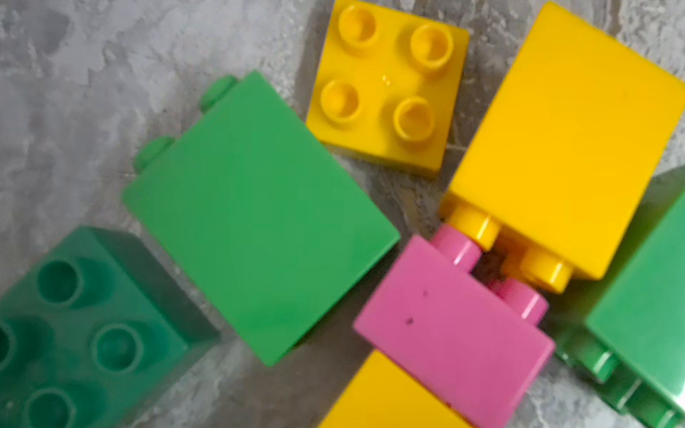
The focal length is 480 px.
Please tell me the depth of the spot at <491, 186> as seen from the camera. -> 3.2 inches.
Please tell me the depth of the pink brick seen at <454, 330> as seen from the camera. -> 3.2 inches.
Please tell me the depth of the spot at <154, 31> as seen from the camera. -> 5.0 inches.
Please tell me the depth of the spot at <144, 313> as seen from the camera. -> 3.9 inches.
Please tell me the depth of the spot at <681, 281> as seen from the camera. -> 3.0 inches.
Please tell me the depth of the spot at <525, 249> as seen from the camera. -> 3.4 inches.
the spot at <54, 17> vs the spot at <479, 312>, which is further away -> The spot at <54, 17>.
